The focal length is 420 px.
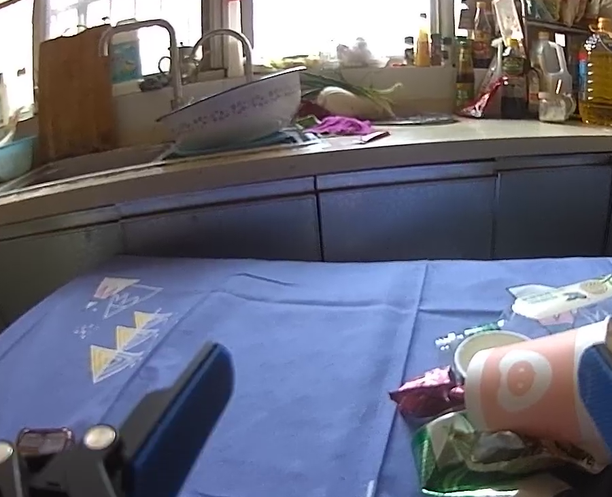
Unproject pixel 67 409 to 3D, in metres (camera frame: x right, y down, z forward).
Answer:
(-0.250, 0.157, 0.351)

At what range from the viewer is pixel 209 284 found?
1.868 feet

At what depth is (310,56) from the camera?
47.90 inches

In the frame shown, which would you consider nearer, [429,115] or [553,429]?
[553,429]

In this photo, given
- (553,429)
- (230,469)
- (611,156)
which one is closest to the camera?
(553,429)

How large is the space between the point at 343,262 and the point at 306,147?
0.764 ft

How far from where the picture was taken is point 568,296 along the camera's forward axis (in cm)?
30.8

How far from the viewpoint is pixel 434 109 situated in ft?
4.049

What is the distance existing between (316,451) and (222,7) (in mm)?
1268

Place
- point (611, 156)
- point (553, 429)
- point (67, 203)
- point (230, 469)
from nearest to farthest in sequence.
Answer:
point (553, 429)
point (230, 469)
point (67, 203)
point (611, 156)

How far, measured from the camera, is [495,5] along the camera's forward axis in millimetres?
1132

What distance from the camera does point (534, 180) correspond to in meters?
0.820

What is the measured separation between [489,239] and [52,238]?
3.027 ft

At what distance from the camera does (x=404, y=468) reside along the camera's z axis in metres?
0.264

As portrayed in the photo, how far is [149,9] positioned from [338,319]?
1.383 metres

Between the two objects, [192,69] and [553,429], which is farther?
[192,69]

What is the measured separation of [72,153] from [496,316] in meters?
1.201

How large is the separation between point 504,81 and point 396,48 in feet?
1.252

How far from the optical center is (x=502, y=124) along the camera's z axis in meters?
0.958

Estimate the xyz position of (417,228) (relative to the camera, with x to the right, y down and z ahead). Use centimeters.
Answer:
(22.4, -4.0, 82.1)

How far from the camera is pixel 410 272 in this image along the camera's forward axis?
529 millimetres

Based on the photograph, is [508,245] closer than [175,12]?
Yes

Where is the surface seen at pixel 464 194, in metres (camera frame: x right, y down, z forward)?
(0.321, -0.113, 0.810)
